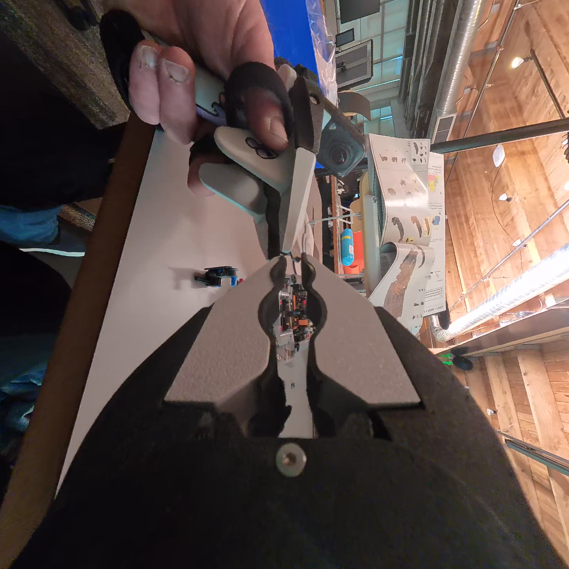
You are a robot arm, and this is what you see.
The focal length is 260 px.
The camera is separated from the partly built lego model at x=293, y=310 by 15.0 inches.
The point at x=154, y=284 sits 7.4 inches from the camera.
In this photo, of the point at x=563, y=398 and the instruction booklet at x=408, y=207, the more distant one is the point at x=563, y=398.
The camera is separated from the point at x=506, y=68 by 154.0 inches.
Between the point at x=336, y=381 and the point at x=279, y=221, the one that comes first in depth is the point at x=336, y=381.
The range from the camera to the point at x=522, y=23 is 133.9 inches.
